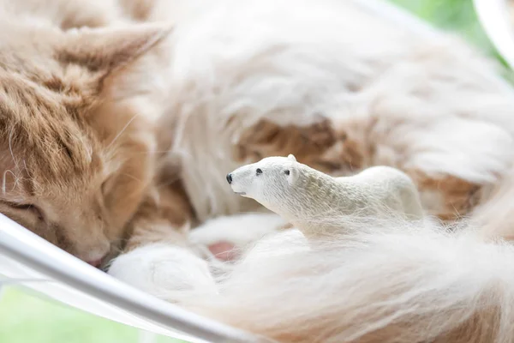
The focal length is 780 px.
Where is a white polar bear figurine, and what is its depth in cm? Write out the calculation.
Pixel: (326, 194)
Edge pixels: (227, 180), (419, 202)
Span in pixels = sqrt((419 - 227)^2 + (202 - 180)^2) = 193 px
Actual span: about 7.8 cm
Distance = focal length * actual span / span in pixels = 780 * 7.8 / 193 = 31.5 cm
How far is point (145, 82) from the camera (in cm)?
42.9
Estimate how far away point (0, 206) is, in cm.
35.2
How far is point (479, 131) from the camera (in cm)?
43.9
